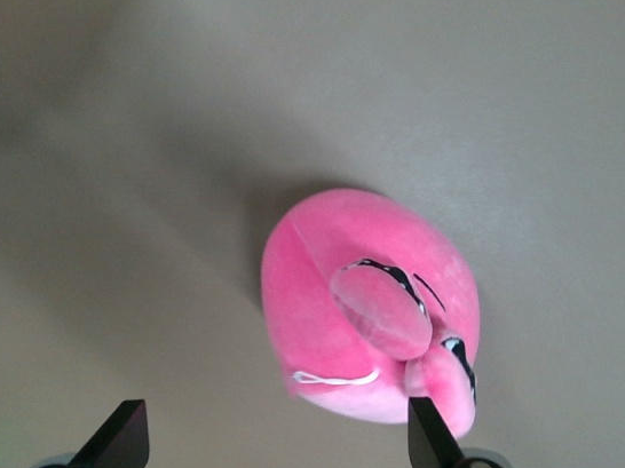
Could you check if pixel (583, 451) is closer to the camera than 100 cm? Yes.
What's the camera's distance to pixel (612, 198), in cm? About 36.9 cm.
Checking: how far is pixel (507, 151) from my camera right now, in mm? 372 mm or so.
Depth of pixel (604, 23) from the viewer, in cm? Estimated at 35.0 cm.
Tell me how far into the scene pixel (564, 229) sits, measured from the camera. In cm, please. The camera is 37.7 cm from pixel (564, 229).
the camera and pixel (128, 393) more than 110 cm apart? No.
